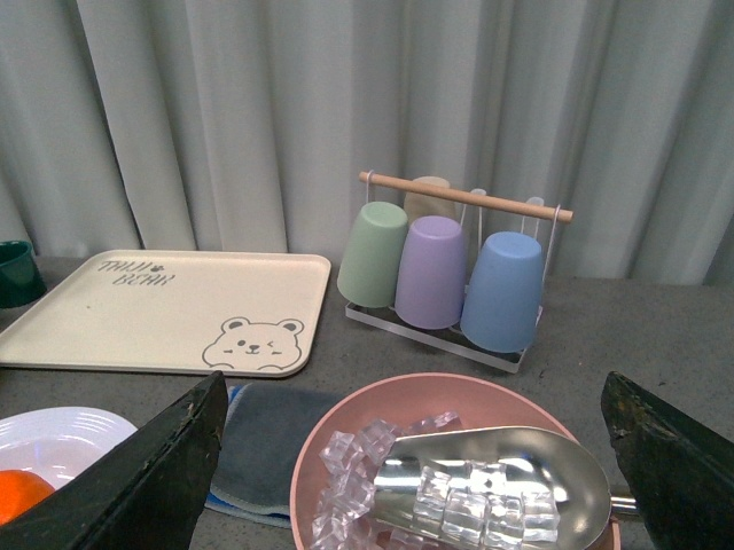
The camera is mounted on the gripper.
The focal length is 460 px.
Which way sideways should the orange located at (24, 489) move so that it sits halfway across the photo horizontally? Right.
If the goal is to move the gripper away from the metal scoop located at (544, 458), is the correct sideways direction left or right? Left.
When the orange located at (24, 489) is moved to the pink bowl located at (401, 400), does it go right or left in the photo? Right.
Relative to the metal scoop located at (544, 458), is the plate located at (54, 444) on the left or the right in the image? Left.
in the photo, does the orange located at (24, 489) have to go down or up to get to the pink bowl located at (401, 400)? Up.
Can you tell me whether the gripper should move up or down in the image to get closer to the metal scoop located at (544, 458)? Down.
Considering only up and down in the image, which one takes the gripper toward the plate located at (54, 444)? Down.
